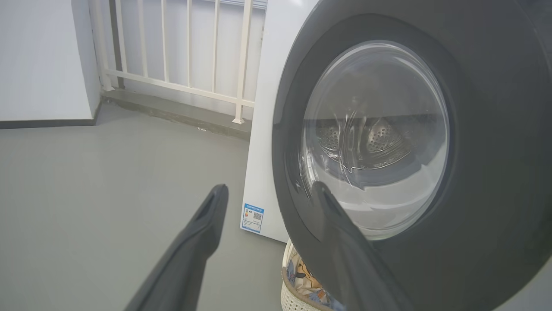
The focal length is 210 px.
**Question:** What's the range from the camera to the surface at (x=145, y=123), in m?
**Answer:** 1.408 m, roughly.

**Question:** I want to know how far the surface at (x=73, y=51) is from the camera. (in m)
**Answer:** It's 1.031 m away.

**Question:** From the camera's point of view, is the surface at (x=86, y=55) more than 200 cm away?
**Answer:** No

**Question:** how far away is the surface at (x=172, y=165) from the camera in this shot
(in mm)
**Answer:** Somewhere near 1035 mm.

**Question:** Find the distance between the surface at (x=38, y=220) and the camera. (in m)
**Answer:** The camera is 0.634 m from the surface at (x=38, y=220).

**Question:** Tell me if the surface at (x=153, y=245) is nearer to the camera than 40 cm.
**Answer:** No

